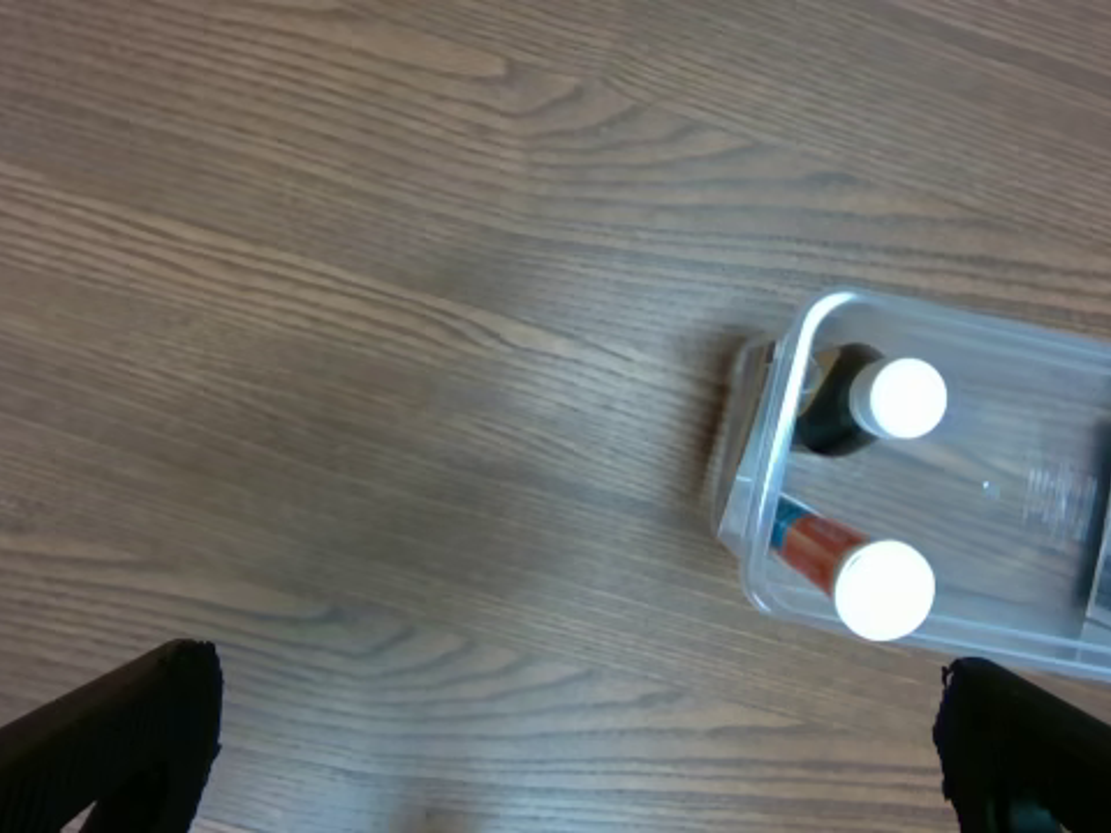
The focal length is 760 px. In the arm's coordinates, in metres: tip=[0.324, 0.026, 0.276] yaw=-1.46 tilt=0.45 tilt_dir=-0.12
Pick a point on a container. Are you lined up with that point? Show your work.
Container: at (987, 489)
Going straight down, the gripper lands at: (514, 474)
Offset right in the picture ≈ 0.250 m
Offset up in the picture ≈ -0.009 m
Picture right, in the arm's axes = (cos(yaw), sin(yaw)) = (cos(-1.46), sin(-1.46)) = (0.111, -0.994)
Picture up, in the arm's axes = (-sin(yaw), cos(yaw)) = (0.994, 0.111)
Move = offset right * picture right + offset up * picture up = 0.250 * (0.111, -0.994) + (-0.009) * (0.994, 0.111) = (0.019, -0.249) m
Goal = tip + move = (0.324, 0.026) + (0.019, -0.249) = (0.343, -0.223) m
Length of the move = sqrt(0.019^2 + (-0.249)^2) = 0.250 m
Lined up (within 0.02 m)? 0.250 >= 0.02, so no
